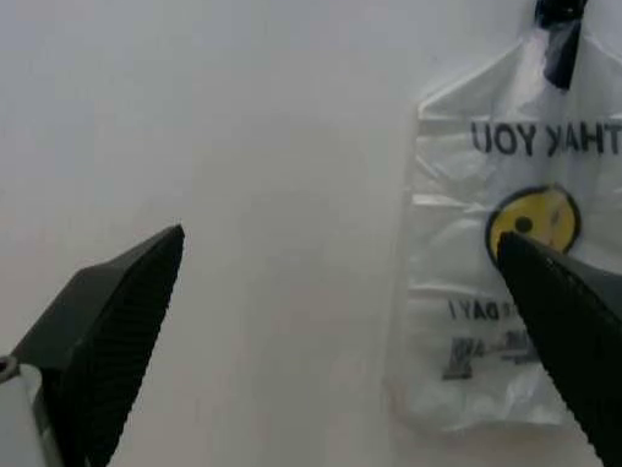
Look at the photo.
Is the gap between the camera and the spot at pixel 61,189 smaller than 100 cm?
Yes.
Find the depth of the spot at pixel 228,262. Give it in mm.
About 479 mm from the camera.
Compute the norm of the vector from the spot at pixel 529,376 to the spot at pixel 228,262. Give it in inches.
Approximately 15.3 in.
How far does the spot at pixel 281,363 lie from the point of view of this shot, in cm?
About 50.5 cm.
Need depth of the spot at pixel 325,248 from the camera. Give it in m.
Somewhere near 0.478 m.
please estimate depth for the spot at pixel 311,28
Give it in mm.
It's roughly 432 mm from the lens.
